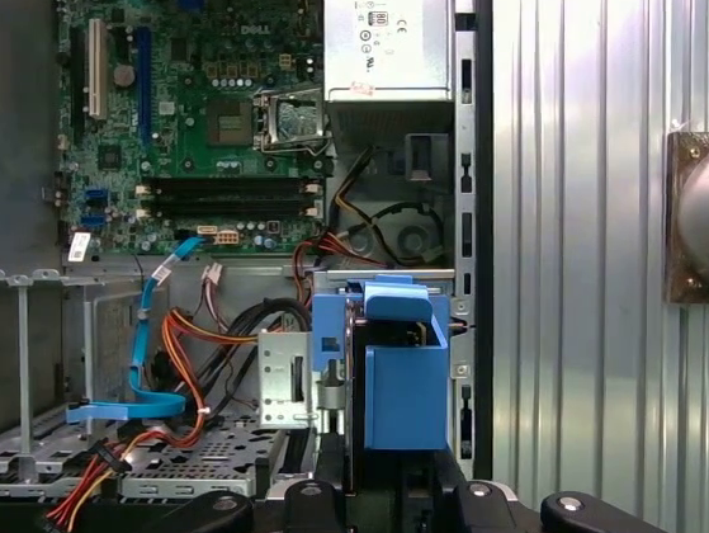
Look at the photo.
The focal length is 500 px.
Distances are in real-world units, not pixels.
Straight-line distance, the spot at pixel (61, 345) to the spot at pixel (575, 165): 508 millimeters.
The camera is separated from the spot at pixel (467, 414) by 302 millimeters.
Of the spot at pixel (448, 187) and the spot at pixel (61, 345), the one sitting further away is the spot at pixel (61, 345).
The spot at pixel (214, 112) is at a depth of 446 millimeters.
From where the picture was taken, the spot at pixel (575, 165) is about 466 millimeters away.
